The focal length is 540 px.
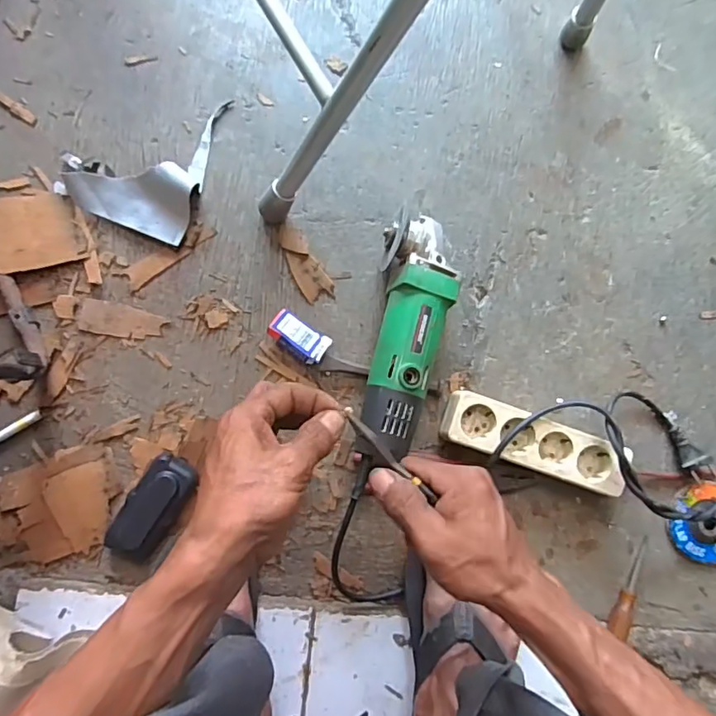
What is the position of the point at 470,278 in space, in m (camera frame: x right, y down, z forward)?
(0.127, -0.091, 0.610)

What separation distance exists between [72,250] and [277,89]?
0.287m

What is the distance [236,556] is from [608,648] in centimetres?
23.5

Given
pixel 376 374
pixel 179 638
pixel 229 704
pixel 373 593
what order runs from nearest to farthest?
pixel 179 638, pixel 229 704, pixel 376 374, pixel 373 593

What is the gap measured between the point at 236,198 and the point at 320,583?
428 mm

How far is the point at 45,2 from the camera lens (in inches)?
23.32

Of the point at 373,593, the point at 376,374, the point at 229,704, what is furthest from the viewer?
the point at 373,593

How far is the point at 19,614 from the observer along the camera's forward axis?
1.701 feet

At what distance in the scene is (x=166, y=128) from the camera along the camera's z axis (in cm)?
59.4

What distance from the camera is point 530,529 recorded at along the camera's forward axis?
59.8cm

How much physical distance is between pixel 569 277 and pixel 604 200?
104 millimetres

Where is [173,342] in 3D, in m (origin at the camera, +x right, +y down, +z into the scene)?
(-0.199, -0.016, 0.578)

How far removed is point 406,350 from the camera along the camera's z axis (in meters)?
0.525

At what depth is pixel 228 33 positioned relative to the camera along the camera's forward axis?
612 mm

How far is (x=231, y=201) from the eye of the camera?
59.5 centimetres

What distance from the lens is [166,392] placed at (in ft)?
1.885

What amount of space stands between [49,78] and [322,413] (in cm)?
51.1

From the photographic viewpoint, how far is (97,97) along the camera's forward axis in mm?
593

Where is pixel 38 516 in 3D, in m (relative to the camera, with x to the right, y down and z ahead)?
(-0.325, 0.161, 0.547)

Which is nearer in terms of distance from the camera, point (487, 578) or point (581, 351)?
point (487, 578)

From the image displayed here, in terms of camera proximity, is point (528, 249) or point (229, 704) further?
point (528, 249)

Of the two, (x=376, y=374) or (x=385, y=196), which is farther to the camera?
(x=385, y=196)

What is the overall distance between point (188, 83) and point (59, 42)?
144mm
